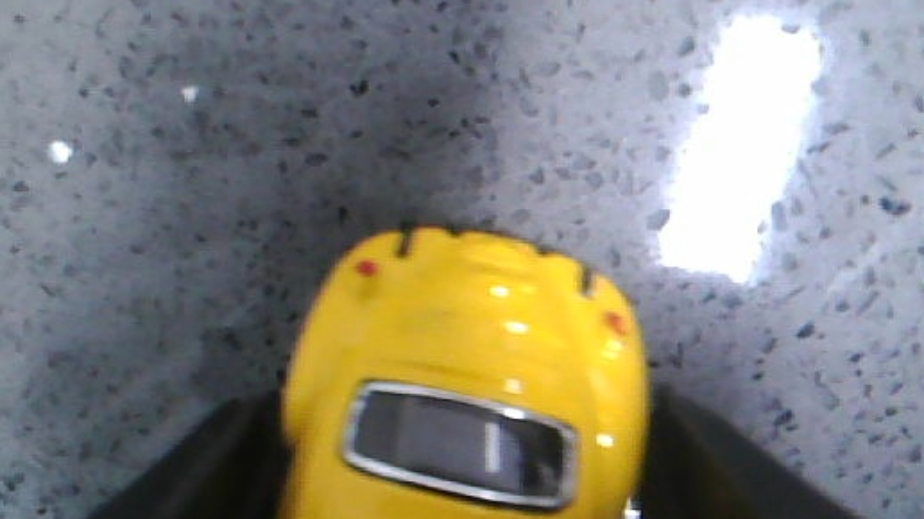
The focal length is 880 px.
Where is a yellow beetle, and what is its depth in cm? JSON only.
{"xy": [466, 407], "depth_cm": 9.7}
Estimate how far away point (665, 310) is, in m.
0.126
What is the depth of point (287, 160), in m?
0.127
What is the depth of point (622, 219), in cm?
12.4
